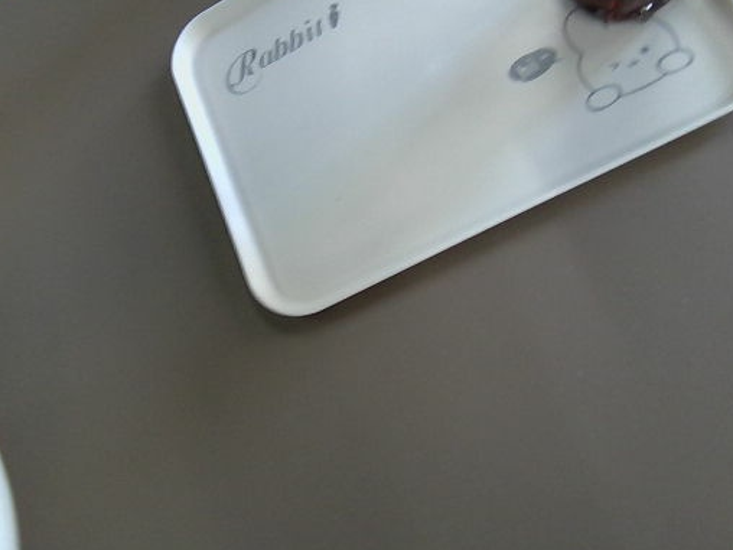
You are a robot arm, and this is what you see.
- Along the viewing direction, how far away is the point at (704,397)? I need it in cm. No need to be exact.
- 35 cm
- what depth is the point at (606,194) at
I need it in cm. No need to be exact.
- 38 cm
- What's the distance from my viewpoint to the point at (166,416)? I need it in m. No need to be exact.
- 0.42 m
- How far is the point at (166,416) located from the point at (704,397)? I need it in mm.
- 310 mm
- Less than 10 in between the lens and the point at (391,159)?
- No
